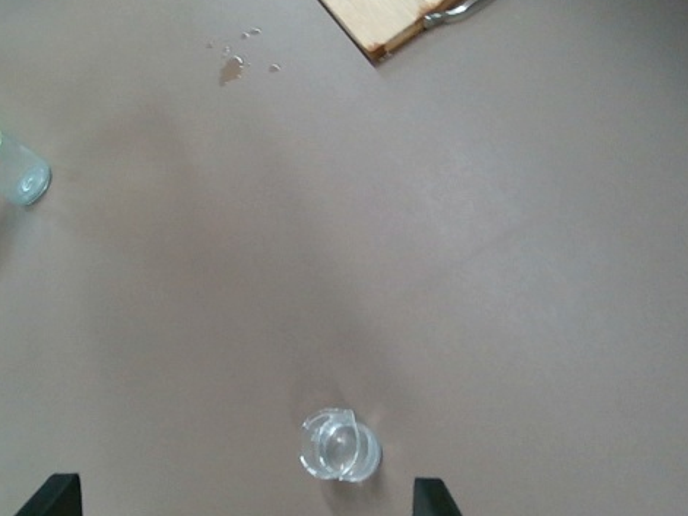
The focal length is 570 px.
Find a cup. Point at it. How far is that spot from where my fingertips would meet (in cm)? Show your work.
Where the fingertips would meet: pixel (252, 490), depth ~ 16.4 cm
Cup: pixel (339, 449), depth ~ 41.6 cm
Forward = object depth - fingertip depth = 41.6 - 16.4 = 25.2 cm
Right of the fingertips ~ 4.8 cm
Down from the fingertips ~ 6.1 cm
Straight-line distance = sqrt(forward**2 + right**2 + down**2) = sqrt(25.2**2 + 4.8**2 + 6.1**2) = 26.4 cm
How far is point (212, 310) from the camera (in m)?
0.560
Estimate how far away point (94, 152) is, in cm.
73.5
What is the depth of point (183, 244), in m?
0.608
